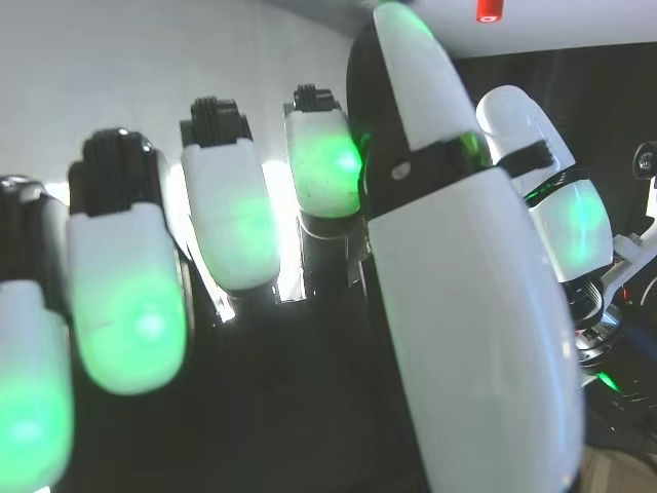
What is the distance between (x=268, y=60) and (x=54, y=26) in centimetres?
24.9

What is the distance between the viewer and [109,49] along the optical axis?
331mm

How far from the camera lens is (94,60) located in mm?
327

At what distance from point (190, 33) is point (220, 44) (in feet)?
0.128

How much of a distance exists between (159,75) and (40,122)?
0.137m

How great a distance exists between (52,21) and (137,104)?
10.2cm

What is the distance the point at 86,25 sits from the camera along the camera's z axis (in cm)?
30.9

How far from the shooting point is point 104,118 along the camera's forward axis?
0.357 meters

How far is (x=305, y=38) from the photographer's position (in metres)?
0.478

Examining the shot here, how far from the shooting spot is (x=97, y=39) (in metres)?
0.320

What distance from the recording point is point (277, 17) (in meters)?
0.436

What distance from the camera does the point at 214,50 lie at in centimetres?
40.2

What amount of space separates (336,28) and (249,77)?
0.575ft

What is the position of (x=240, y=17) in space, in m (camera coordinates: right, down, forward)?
(-0.115, -0.317, 0.406)

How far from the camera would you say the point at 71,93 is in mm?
326

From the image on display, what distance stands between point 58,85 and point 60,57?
0.091 feet

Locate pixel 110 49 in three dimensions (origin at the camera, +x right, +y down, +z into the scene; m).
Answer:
(-0.235, -0.230, 0.331)

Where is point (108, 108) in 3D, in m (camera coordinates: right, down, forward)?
(-0.250, -0.177, 0.355)
